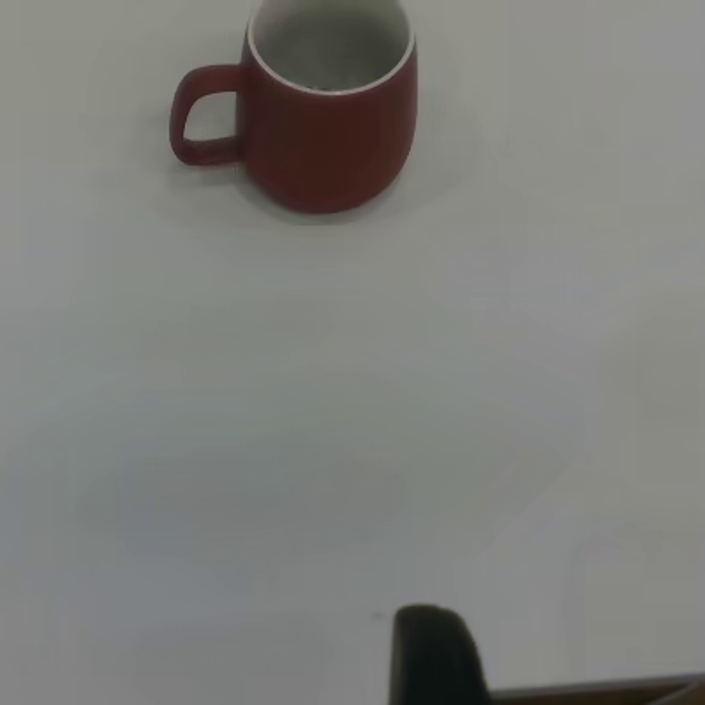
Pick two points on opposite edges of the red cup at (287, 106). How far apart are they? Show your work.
Actual size ≈ 11.8 cm
Endpoints: (173, 106), (416, 106)
Apparent size = 416 - 173 = 243 px
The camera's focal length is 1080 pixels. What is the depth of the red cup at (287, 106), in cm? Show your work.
Distance from the camera = focal length * actual size / apparent size = 1080 * 11.8 / 243 = 52.4 cm
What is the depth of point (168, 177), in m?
0.570
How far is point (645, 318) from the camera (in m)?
0.533
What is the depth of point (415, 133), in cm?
58.0
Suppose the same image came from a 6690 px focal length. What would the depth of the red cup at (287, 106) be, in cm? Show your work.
Distance from the camera = focal length * actual size / apparent size = 6690 * 11.8 / 243 = 324.9 cm
